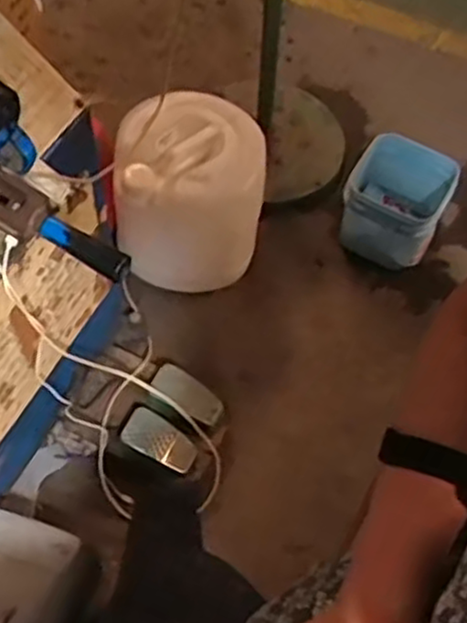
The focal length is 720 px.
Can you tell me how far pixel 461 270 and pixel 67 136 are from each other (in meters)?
1.094

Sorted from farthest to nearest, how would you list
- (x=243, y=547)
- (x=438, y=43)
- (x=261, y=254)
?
(x=438, y=43)
(x=261, y=254)
(x=243, y=547)

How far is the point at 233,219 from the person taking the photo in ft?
4.788

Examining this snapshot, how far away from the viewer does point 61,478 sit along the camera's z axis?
1.377 m

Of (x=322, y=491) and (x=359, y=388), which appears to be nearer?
(x=322, y=491)

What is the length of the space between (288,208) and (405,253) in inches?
11.37

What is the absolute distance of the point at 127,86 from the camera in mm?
1991

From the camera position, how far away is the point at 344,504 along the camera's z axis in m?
1.398

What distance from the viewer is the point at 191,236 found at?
145.4cm

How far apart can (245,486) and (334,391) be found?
14.48 inches

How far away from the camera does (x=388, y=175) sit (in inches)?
69.47

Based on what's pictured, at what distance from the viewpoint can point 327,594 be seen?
1.691 feet

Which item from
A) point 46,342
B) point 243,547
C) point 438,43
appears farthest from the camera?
point 438,43

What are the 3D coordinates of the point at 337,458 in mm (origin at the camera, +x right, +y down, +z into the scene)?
(208, 294, 1434)

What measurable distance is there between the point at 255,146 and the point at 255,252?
0.749ft

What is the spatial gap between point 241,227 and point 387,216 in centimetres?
32.4

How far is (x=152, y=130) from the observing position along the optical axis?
142.9cm

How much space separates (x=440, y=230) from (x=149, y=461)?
2.974 feet

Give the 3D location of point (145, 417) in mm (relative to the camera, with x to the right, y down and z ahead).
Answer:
(-163, 198, 1343)

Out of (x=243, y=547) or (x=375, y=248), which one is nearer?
(x=243, y=547)

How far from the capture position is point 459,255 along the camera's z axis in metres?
1.751

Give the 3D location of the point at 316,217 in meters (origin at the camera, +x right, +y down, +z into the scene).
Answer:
(0.188, -0.212, 1.647)

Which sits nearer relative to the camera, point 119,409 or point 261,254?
point 119,409
